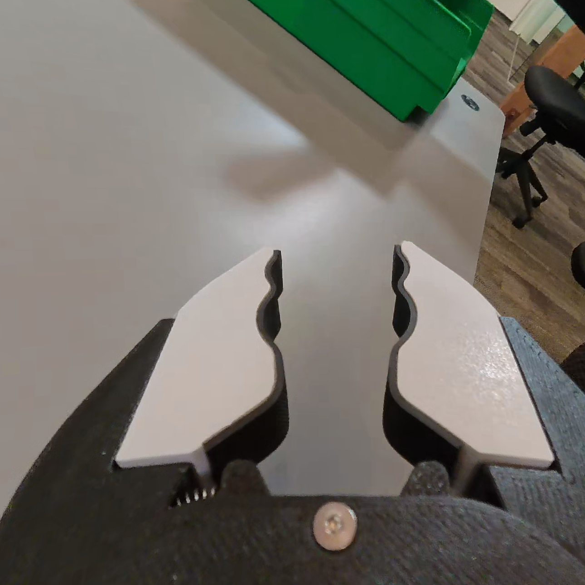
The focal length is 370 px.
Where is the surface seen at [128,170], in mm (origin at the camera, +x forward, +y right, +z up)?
(208, -86, 66)

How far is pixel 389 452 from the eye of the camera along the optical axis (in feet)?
0.585

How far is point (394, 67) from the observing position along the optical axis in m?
0.332

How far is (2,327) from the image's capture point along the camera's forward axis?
5.94 inches

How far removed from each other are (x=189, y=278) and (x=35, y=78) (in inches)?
5.69

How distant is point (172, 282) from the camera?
18.4 cm

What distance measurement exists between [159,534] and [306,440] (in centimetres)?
12.2

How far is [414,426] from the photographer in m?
0.067

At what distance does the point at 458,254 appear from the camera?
287 mm

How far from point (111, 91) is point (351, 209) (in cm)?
16.7

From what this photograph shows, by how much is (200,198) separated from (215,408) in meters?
0.166

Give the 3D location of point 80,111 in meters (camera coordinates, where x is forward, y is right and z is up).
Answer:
(0.217, -0.115, 0.101)

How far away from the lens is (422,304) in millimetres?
92

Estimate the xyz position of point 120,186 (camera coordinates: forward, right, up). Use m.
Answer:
(0.201, -0.087, 0.056)

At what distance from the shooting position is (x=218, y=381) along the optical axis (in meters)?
0.079

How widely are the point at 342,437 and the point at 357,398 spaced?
0.070ft

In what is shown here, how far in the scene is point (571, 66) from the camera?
202.1 centimetres
